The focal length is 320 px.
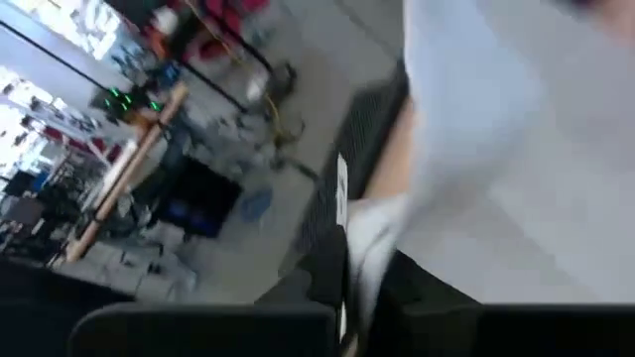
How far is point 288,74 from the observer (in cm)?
279.8

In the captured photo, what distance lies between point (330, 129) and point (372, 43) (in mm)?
748

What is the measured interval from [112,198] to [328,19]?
2431 millimetres

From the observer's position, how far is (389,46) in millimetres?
2111

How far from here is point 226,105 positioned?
3.37 meters

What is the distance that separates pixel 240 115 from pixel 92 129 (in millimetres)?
2198

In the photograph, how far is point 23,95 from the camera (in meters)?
3.23

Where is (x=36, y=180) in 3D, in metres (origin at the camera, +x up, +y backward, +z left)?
(0.006, -3.547, 3.168)

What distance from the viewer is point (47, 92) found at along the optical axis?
330.8cm

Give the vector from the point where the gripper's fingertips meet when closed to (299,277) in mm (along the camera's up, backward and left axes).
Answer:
(-1, 43, 14)

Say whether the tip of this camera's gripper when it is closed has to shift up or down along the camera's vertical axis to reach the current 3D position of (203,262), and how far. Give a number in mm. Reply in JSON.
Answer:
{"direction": "down", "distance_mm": 577}

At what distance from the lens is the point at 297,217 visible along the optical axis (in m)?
1.87

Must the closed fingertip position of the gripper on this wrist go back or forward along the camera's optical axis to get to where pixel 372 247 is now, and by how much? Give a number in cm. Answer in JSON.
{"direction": "back", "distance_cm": 2.7}

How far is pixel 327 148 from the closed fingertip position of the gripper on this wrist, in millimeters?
1898

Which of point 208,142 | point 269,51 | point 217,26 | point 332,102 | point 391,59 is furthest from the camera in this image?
point 269,51

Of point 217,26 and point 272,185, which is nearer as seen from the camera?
point 272,185

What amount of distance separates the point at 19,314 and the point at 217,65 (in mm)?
2768

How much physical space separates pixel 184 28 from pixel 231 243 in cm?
157.4

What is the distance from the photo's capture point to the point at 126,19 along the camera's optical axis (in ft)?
7.10

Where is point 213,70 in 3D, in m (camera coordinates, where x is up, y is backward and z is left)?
(1.233, -3.568, 1.183)

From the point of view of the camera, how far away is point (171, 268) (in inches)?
101.07

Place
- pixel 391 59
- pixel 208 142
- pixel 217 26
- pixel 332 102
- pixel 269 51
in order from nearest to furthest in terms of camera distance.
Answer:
pixel 391 59 → pixel 332 102 → pixel 208 142 → pixel 217 26 → pixel 269 51

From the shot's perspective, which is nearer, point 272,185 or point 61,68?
point 272,185

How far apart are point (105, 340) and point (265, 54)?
394.6 cm

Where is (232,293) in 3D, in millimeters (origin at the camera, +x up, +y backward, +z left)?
(-673, -1933, 527)

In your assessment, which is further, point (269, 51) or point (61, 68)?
point (269, 51)

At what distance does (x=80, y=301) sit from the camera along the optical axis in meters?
2.34
